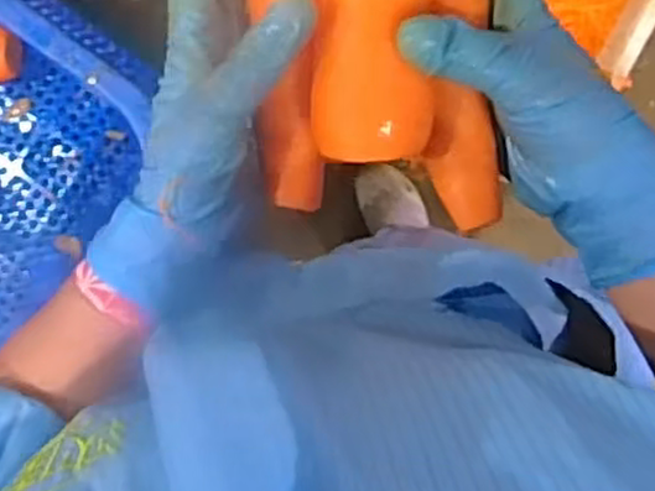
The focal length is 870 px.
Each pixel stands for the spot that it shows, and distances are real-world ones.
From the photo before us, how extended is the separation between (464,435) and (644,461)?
52 millimetres

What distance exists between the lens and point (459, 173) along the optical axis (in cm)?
38.1

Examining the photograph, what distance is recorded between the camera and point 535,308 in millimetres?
498

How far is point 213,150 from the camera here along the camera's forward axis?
0.339m

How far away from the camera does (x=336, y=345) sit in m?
0.356

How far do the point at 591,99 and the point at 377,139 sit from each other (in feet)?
0.288

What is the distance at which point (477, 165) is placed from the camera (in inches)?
15.00

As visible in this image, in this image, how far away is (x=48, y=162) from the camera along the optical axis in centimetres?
81.6

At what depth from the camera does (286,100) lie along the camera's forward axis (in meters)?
0.361

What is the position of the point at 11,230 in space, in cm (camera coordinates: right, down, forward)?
(-31.2, -1.5, 83.0)

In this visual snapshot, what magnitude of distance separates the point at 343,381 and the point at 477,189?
0.115 meters

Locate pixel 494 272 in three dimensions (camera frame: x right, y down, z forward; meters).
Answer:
(0.102, 0.016, 0.551)

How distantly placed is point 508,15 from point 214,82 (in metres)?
0.131

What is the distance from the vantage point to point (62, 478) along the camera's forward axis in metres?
0.287

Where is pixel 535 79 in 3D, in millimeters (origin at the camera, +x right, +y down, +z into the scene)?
(81, -66, 347)

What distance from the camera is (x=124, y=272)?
0.362 metres
